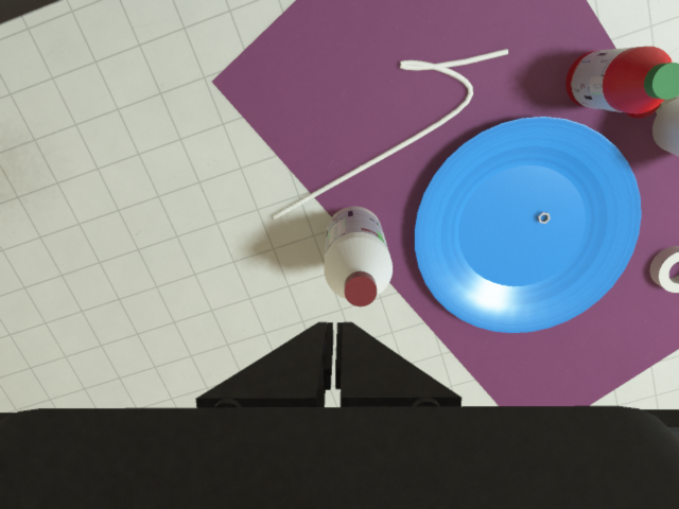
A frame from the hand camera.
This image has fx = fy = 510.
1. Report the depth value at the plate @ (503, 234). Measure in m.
0.627 m
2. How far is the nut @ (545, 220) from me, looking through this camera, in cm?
61.6 cm
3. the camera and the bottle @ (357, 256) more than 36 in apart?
no
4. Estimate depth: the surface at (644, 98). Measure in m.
0.463 m
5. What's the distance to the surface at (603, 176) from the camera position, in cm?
59.4 cm
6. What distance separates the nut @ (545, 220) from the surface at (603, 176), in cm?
7.9 cm
